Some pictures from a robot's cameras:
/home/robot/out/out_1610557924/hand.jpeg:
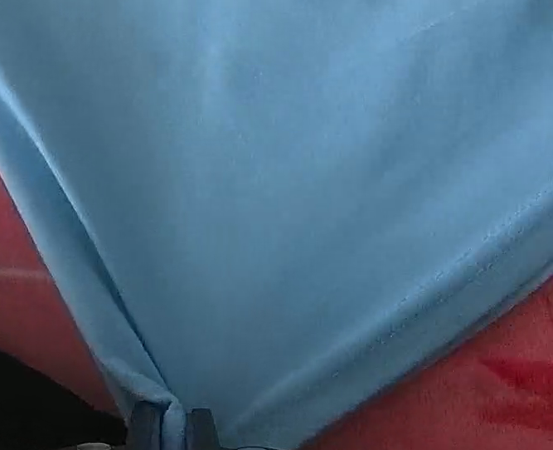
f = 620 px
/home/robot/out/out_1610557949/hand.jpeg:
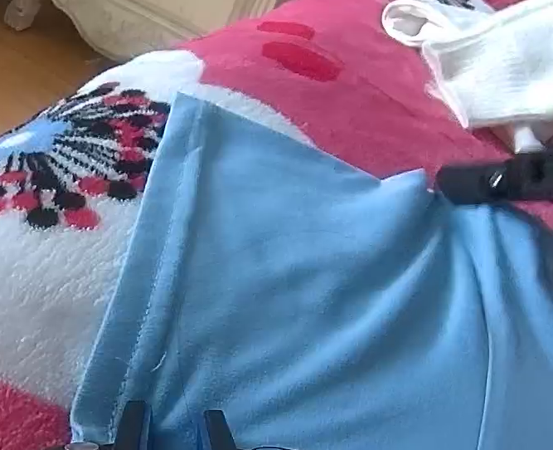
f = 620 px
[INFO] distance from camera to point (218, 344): 17.2 cm.
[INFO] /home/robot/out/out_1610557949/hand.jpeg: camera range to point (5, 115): 97.2 cm.
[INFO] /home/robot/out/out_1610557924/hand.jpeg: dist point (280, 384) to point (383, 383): 2.8 cm.
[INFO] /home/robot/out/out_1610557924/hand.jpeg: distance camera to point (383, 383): 16.3 cm.
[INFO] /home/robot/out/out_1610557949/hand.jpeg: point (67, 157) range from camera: 21.6 cm.
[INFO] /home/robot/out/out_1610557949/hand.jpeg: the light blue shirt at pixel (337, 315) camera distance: 19.8 cm.
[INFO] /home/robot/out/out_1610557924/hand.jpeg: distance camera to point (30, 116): 17.8 cm.
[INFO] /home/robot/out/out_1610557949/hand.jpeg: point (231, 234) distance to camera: 20.6 cm.
